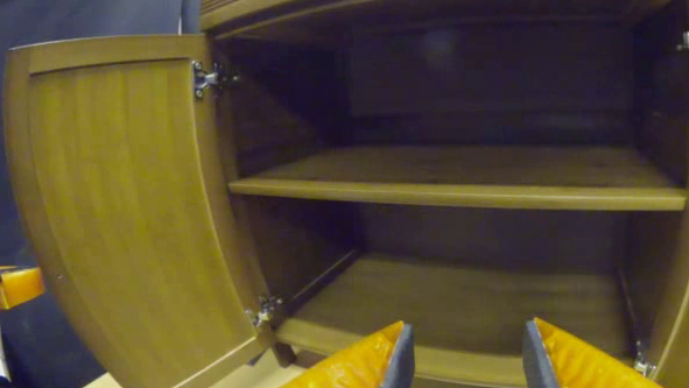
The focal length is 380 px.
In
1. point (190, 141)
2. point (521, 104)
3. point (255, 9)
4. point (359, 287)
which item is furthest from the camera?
point (359, 287)

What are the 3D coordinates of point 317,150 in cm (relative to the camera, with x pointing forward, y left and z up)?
(63.1, 4.7, 8.1)

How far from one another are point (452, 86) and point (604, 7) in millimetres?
296

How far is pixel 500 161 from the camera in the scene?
0.43m

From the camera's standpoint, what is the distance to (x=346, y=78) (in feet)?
2.15

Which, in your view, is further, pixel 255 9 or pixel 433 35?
pixel 433 35

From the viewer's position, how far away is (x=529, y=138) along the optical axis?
0.52 meters

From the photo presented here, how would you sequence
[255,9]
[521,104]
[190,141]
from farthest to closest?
[521,104]
[190,141]
[255,9]

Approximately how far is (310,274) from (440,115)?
0.40 m

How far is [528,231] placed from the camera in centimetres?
62.3

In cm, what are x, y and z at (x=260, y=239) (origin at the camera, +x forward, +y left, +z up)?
(56.6, 13.2, -7.8)

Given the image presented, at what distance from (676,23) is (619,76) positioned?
0.772 feet

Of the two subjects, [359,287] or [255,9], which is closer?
[255,9]

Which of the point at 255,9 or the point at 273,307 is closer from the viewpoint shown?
the point at 255,9

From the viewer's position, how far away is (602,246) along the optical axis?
0.56m

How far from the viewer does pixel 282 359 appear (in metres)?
0.62

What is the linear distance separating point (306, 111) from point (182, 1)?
760 mm

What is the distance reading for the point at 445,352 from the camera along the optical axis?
479mm

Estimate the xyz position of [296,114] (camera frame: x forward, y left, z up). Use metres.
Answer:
(0.579, 0.080, 0.138)

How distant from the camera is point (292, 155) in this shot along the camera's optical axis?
58.2 cm

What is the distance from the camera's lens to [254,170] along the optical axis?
1.695 feet

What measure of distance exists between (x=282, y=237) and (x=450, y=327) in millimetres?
313

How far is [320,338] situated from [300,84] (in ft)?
1.47
